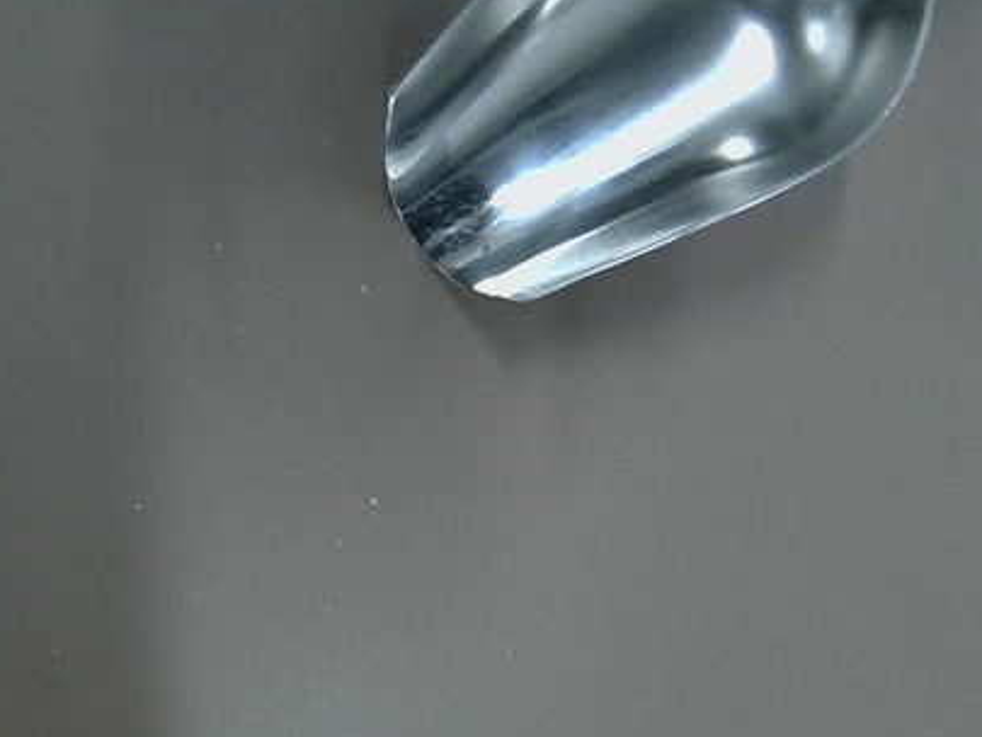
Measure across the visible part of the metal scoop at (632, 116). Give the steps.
True size ≈ 13.0 cm
Edges: (389, 116), (883, 116)
Size in the image = 883 − 389 = 494 px
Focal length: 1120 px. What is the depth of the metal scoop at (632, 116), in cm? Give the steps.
Depth = focal length × true size ÷ size in the image = 1120 × 13.0 ÷ 494 = 29.5 cm
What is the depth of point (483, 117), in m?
0.308
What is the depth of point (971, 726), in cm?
34.8
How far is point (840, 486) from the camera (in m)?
0.339
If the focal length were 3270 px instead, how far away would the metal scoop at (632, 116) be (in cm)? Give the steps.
Depth = focal length × true size ÷ size in the image = 3270 × 13.0 ÷ 494 = 86.1 cm
